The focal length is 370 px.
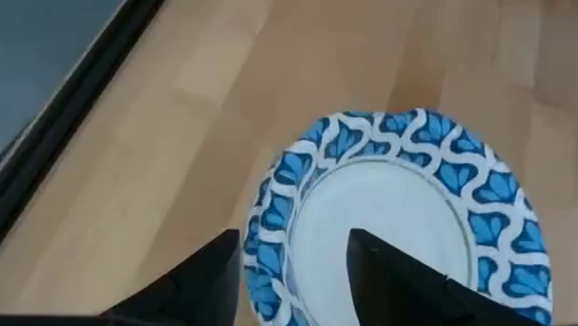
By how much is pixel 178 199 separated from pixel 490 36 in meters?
0.37

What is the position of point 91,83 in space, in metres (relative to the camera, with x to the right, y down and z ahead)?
(-0.165, -0.066, 0.299)

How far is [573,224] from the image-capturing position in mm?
340

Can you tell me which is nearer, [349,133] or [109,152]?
[349,133]

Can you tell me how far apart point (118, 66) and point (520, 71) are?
0.40 metres

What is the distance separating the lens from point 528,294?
0.23 meters

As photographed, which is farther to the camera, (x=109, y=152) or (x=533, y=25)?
(x=533, y=25)

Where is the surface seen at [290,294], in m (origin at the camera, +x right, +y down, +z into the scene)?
(0.001, 0.069, 0.193)

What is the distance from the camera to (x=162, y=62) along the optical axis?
331 mm

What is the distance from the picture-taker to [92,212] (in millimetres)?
264

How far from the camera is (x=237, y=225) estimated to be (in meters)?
0.28

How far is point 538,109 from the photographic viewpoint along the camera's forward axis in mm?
389

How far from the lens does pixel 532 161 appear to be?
14.19 inches

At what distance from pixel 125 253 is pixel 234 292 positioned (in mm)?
202

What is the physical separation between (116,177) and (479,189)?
0.849 ft

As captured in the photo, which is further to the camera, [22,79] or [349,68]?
[22,79]

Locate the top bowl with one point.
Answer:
(395, 240)

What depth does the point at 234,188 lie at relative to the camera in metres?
0.29
